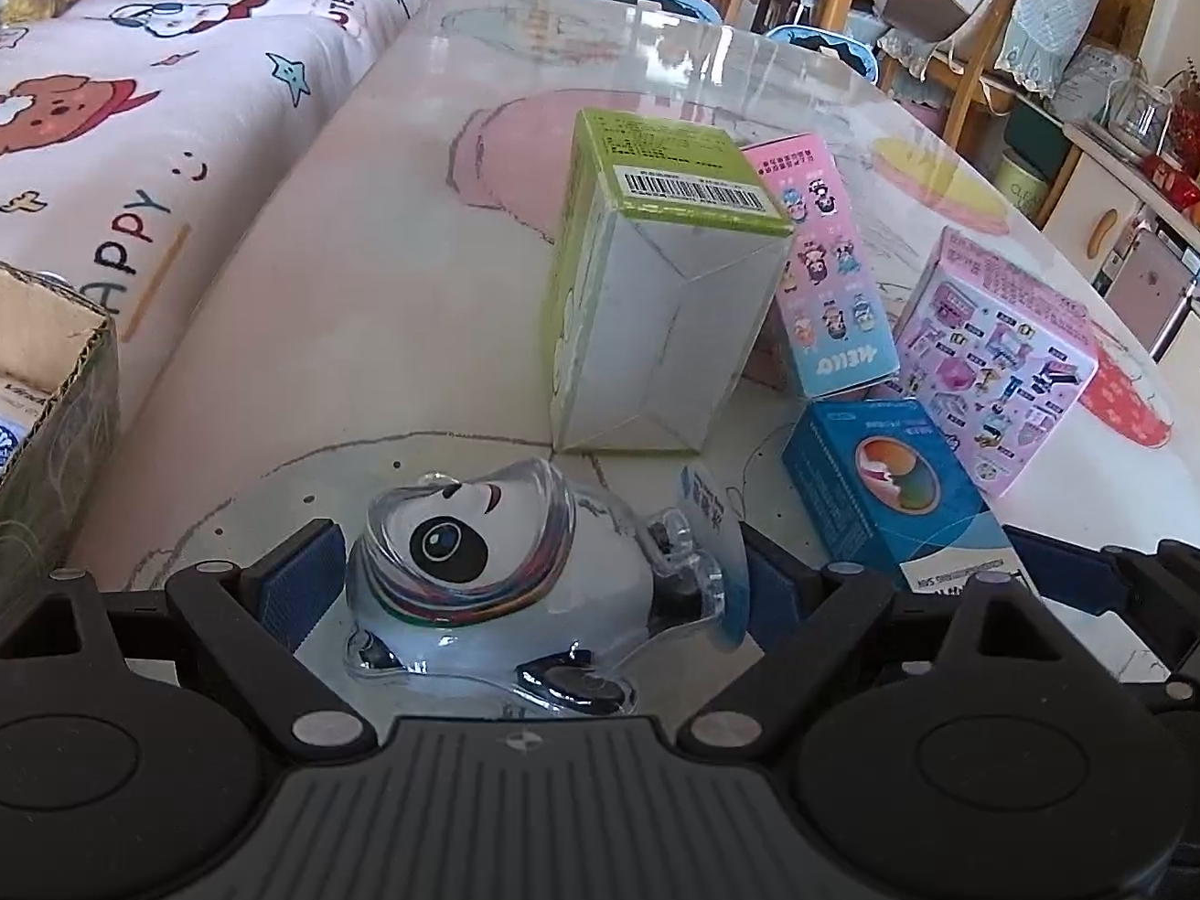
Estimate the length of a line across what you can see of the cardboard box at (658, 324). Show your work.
Physical span ~ 9.2 cm
Edge pixels: (638, 449), (692, 125)
Span in the image = sqrt((692 - 638)**2 + (449 - 125)**2) = 328 px
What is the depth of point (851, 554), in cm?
16.0
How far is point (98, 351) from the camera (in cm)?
14.0
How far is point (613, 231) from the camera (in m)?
0.143
